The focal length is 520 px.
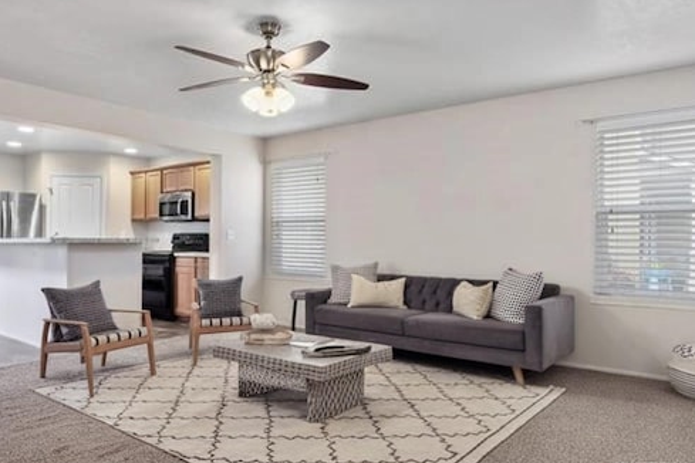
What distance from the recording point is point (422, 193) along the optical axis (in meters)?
5.60

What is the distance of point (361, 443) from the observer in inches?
112

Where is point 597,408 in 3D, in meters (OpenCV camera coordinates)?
(1.67, 1.19, 3.51)

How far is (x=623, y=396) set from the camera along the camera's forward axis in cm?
378

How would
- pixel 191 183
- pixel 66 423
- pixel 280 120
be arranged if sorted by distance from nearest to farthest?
pixel 66 423 → pixel 280 120 → pixel 191 183

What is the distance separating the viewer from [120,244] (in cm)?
546

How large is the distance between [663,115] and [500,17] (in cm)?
193

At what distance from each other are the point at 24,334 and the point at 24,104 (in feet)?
8.01

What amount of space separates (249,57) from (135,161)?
19.8ft

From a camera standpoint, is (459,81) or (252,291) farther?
(252,291)

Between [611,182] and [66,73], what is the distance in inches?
183

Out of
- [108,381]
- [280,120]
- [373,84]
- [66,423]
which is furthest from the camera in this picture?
[280,120]

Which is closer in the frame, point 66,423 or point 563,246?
point 66,423

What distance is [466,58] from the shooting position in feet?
13.1

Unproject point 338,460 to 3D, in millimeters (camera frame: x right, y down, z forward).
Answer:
(-45, 1167, 2605)

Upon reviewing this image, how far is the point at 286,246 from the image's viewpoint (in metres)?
6.81

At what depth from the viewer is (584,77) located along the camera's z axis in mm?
4458

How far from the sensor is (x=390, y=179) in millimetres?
5860

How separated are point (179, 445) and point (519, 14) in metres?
3.20

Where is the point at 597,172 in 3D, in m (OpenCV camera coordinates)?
(2.15, -0.51, 4.55)

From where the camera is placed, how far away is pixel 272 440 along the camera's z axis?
9.33 ft

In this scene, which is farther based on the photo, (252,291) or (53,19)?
(252,291)

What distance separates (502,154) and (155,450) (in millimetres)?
3950
